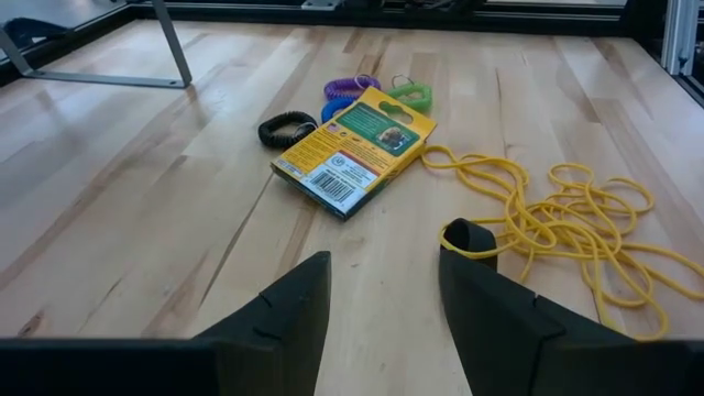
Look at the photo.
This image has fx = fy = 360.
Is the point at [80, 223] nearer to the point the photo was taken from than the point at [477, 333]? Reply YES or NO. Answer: NO
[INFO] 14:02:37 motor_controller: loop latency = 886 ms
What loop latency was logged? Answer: 886 ms
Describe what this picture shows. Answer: A black two-fingered gripper is above a wooden tabletop with a yellow and green box, some colorful coiled bands and a tangled yellow cord on it.
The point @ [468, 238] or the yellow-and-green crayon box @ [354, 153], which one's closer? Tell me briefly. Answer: The point @ [468, 238], I think.
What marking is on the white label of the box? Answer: The white label has a black barcode printed on it.
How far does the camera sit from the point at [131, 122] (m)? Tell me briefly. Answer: Its depth is about 0.337 meters.
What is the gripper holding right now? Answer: Nothing, as far as can be seen
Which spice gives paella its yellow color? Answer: Saffron
